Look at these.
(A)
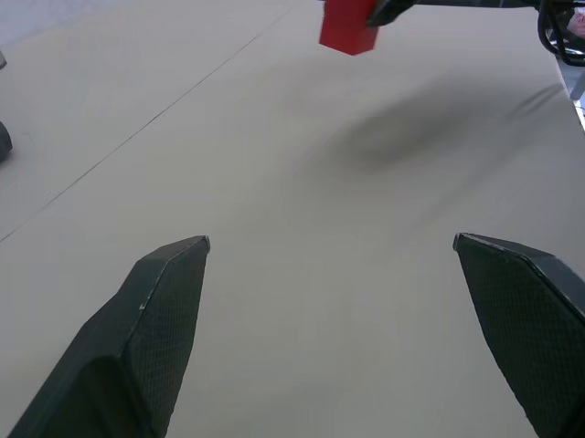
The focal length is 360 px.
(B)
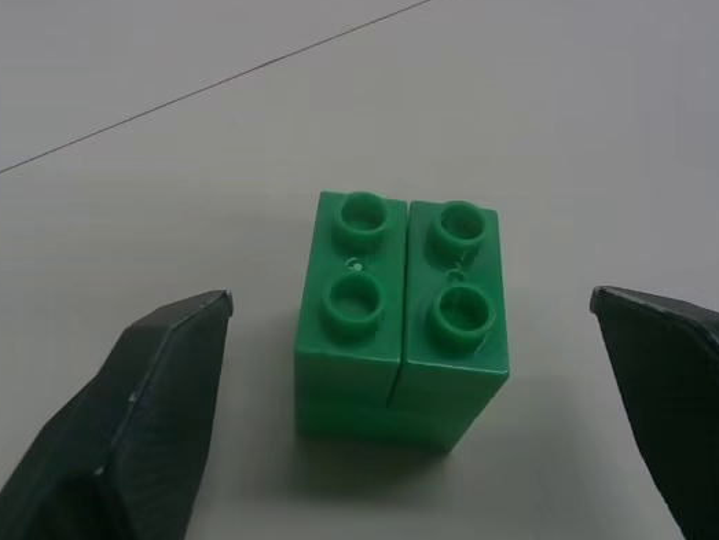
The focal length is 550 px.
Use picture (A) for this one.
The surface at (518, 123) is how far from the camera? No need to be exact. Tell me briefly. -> 334 mm from the camera.
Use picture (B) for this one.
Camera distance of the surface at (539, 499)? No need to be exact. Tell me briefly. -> The depth is 100 mm.
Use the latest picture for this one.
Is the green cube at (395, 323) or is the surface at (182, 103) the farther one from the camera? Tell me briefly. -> The surface at (182, 103) sits farther back.
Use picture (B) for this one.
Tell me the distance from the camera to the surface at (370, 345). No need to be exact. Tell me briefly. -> Approximately 84 mm.
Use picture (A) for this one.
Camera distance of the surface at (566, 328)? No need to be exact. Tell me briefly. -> 61 mm from the camera.
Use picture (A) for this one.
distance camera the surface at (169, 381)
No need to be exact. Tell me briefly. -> Estimated at 69 mm.
